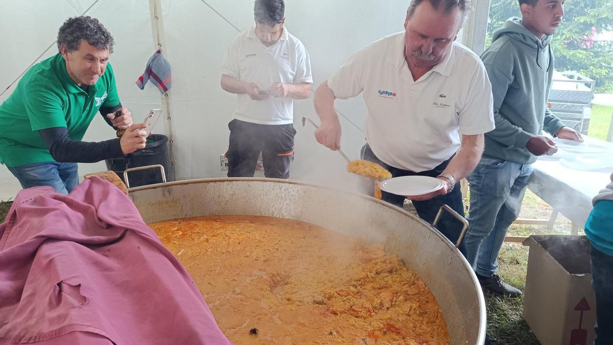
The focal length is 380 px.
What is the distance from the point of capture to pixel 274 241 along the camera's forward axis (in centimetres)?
203

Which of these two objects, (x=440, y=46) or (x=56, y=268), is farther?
(x=440, y=46)

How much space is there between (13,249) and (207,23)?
137 inches

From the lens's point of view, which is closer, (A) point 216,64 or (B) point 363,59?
(B) point 363,59

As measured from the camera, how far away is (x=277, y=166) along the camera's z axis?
3.56 m

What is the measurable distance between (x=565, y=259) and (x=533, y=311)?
1.22 feet

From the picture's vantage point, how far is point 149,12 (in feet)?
13.2

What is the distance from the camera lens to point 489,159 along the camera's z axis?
2.50 m

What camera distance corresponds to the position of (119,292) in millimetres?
1080

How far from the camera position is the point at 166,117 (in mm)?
4406

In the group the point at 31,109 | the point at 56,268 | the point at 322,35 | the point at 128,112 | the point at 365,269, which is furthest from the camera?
the point at 322,35

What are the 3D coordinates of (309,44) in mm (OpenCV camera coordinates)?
(29, -1330, 3990)

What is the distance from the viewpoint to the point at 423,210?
83.6 inches

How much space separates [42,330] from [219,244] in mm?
1174

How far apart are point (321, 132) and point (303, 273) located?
0.76 meters

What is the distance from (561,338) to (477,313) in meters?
1.33

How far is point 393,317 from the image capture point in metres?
1.44

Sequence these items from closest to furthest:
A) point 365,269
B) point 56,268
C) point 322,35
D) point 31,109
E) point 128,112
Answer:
point 56,268 → point 365,269 → point 31,109 → point 128,112 → point 322,35

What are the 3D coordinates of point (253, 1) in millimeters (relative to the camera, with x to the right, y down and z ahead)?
(-531, -1718, 3861)

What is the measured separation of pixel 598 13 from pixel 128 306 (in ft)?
14.5

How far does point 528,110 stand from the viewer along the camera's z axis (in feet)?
7.90

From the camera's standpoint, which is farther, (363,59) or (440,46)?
(363,59)

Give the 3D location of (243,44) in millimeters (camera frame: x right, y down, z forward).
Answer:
(-544, -1115, 3344)
